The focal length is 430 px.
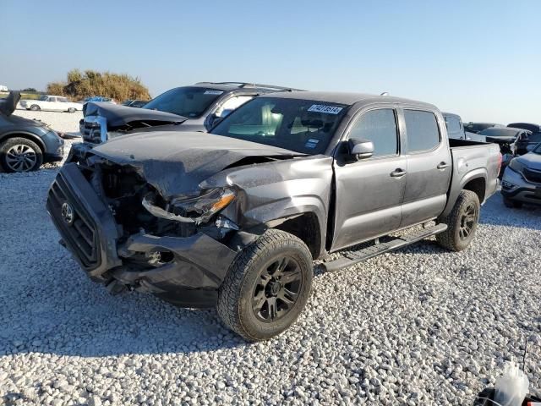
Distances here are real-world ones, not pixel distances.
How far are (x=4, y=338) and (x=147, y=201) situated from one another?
54.9 inches

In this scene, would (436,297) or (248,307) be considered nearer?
(248,307)

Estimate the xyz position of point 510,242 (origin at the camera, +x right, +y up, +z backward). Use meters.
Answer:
(3.57, -0.59, -6.45)

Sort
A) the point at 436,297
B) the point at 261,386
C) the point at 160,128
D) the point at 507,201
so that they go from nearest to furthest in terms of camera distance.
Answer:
the point at 261,386 < the point at 436,297 < the point at 160,128 < the point at 507,201

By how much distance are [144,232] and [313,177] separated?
135 centimetres

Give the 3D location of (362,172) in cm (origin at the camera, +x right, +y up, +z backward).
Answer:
(82, 28, -389)

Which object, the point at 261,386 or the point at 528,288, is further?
the point at 528,288

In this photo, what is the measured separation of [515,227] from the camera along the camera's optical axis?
7445mm

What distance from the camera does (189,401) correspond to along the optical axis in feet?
8.53

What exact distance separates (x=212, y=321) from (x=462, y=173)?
365 centimetres

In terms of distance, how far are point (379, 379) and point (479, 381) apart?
0.73 m

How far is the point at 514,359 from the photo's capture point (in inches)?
131

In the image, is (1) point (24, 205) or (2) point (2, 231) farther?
(1) point (24, 205)

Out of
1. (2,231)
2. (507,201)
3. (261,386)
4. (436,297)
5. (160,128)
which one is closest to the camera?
(261,386)

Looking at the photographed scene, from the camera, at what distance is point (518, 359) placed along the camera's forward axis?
3.34 meters

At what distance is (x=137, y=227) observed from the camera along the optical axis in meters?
3.35

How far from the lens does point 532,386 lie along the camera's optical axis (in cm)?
300

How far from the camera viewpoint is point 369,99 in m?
4.29

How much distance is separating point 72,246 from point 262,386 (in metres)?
1.77

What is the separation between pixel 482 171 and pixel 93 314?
500 centimetres

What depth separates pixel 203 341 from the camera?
325 centimetres

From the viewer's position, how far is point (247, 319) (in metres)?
3.07

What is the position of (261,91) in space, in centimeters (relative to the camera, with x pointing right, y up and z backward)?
(-16, 197, -766)
